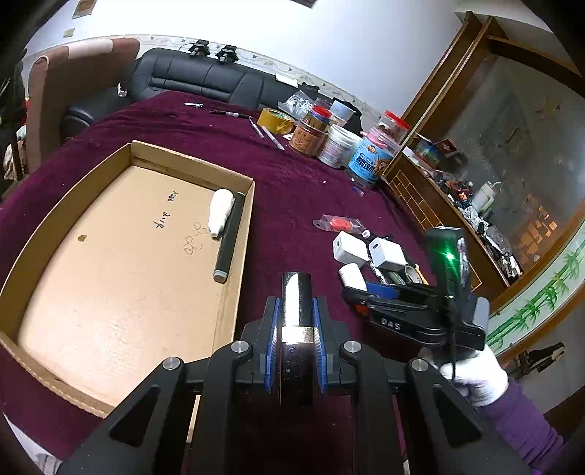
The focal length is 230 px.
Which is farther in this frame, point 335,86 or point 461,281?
point 335,86

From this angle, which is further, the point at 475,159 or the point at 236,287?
the point at 475,159

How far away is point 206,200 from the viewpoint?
0.28 metres

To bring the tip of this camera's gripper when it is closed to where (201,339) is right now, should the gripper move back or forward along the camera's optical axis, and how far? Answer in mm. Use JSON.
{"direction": "forward", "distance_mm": 35}

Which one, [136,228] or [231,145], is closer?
[136,228]

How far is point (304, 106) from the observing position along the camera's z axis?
4.141ft

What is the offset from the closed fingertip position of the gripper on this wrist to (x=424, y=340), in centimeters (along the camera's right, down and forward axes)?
(11.1, 4.4, 2.4)

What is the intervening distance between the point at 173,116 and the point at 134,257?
1.331ft

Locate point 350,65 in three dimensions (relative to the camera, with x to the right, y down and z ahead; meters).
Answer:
(0.442, -1.403, 1.278)

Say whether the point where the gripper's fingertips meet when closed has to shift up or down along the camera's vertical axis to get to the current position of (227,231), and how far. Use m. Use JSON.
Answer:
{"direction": "up", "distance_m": 0.051}

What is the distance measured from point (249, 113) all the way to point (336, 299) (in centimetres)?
63.2

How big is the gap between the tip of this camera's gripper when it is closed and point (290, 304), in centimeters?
1.8

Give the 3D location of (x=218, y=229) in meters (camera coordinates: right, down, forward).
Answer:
(-0.084, -0.019, 0.238)

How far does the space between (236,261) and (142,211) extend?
0.434ft

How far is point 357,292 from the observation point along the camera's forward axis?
0.26 metres

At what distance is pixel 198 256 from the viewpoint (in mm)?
216

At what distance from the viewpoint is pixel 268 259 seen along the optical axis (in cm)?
26.4

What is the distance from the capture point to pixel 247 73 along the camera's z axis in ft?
3.75

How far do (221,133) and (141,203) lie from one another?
0.30 m

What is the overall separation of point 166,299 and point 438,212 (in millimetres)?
1246

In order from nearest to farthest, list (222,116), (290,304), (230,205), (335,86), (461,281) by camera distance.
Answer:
(290,304), (461,281), (230,205), (222,116), (335,86)

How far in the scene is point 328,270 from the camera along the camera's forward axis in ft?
0.99

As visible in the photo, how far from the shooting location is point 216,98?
1.16 meters

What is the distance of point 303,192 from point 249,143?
0.18 m

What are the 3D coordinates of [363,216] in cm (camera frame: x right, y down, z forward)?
(15.4, -6.7, 47.3)

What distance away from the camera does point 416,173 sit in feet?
4.01

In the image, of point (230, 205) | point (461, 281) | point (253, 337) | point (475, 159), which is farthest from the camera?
point (475, 159)
